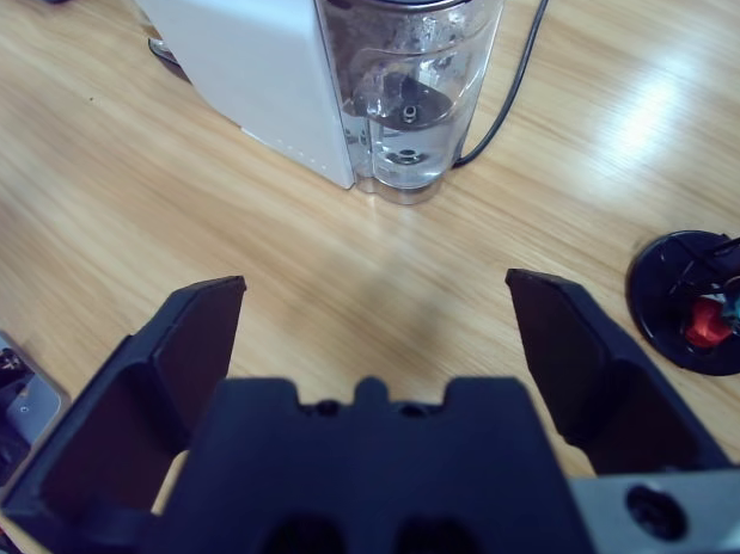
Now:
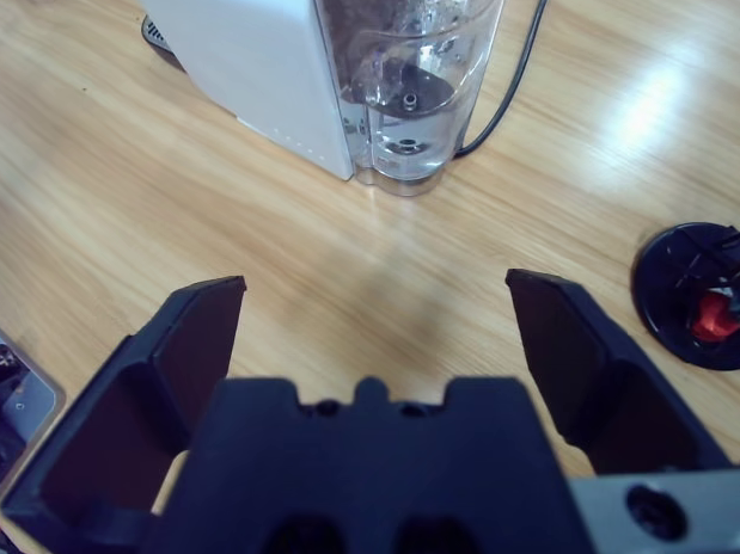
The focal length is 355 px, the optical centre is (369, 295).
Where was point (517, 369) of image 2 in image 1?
[515, 372]
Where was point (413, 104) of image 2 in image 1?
[412, 116]
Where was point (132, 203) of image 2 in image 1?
[137, 210]
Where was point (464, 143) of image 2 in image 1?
[462, 154]
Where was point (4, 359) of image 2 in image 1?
[9, 363]
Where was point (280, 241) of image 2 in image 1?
[282, 248]
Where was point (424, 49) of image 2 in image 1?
[424, 65]
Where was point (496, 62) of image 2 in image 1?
[493, 76]
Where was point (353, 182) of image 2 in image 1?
[354, 190]
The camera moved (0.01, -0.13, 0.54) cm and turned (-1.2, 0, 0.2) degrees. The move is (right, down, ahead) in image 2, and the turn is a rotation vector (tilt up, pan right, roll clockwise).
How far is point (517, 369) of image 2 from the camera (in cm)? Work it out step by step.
Same point in image 1: (515, 372)
Lens distortion: small
Without the rotation = (515, 372) rotated by (1.2, 0, -0.2) degrees = (515, 364)
Disparity in y = 364 - 369 = -5 px, too small to triangulate
Estimated depth: about 25.6 cm
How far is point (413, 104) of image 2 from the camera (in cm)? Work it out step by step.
Same point in image 1: (412, 116)
Lens distortion: small
Without the rotation = (412, 116) rotated by (1.2, 0, -0.2) degrees = (412, 106)
Disparity in y = 106 - 104 = 2 px, too small to triangulate
Estimated depth: about 19.8 cm
